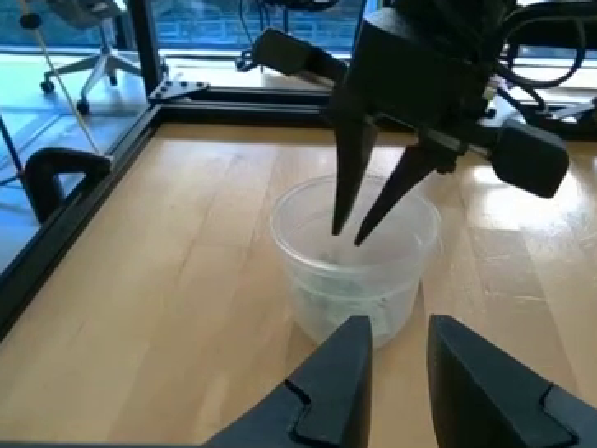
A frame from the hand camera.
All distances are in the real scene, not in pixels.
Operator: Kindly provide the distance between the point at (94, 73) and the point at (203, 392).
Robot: Approximately 285.0 centimeters.
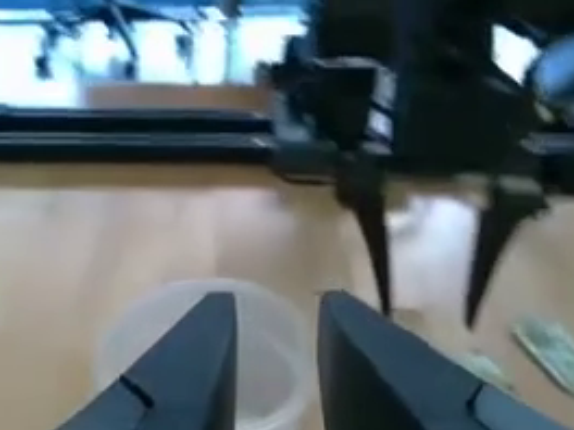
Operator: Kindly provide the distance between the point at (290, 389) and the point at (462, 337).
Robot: Approximately 17.4 centimeters.
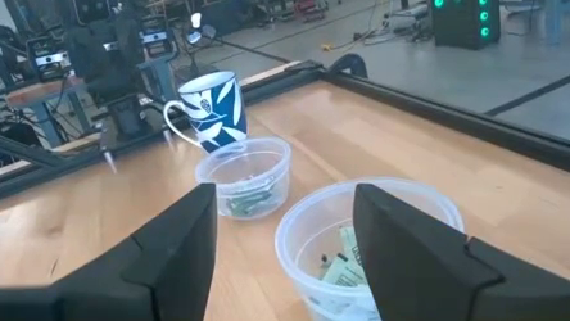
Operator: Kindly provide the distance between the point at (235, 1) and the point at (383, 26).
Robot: Approximately 161.8 centimeters.
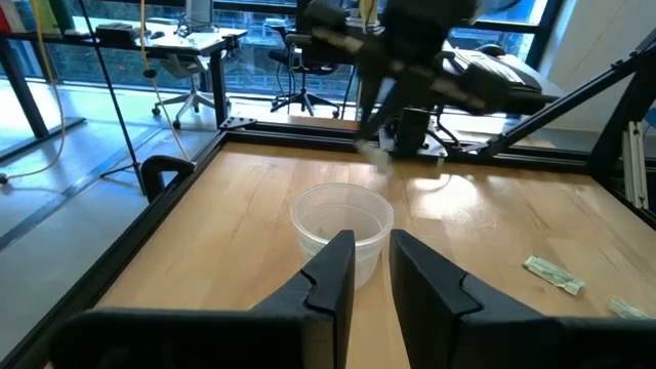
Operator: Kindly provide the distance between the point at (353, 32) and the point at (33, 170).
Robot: Approximately 251.0 centimeters.
